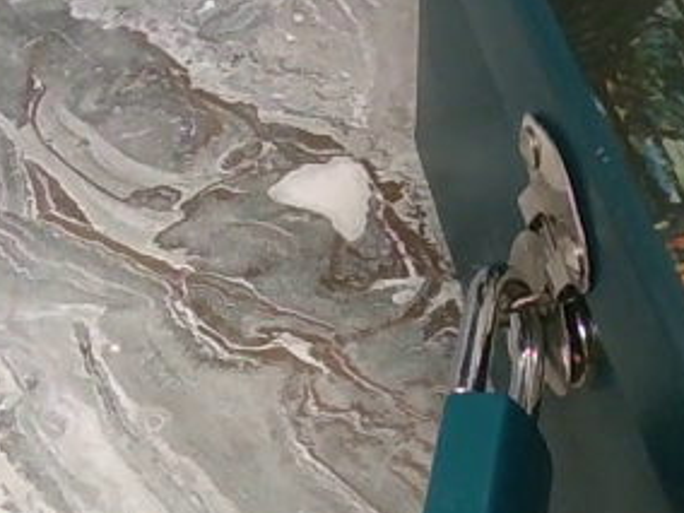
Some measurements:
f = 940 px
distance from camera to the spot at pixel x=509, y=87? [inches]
4.5 inches from the camera.
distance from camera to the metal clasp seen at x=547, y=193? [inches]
4.0 inches from the camera.
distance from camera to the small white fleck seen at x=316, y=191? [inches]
7.5 inches from the camera.
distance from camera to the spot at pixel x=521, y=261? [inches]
4.3 inches from the camera.
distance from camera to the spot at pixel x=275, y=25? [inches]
8.8 inches from the camera.
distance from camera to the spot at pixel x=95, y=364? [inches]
6.6 inches from the camera.
